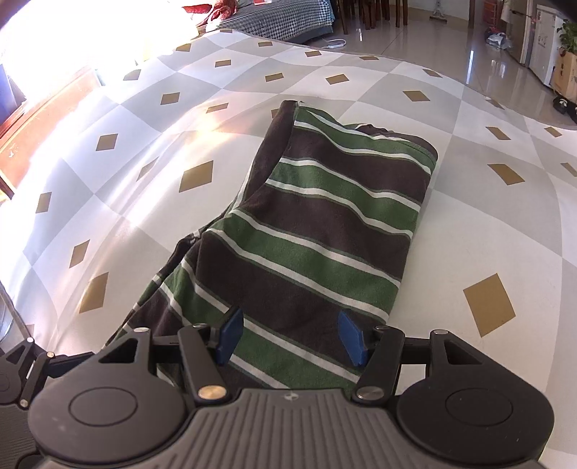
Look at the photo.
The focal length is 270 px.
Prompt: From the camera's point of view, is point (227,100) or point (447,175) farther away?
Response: point (227,100)

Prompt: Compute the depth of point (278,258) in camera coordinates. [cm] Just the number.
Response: 21.0

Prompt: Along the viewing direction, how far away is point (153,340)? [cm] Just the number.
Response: 8.4

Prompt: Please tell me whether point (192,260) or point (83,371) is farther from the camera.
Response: point (192,260)

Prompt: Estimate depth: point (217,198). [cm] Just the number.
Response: 28.6

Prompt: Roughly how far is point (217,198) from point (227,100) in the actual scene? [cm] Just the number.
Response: 34.9

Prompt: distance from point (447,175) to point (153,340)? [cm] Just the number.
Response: 30.2

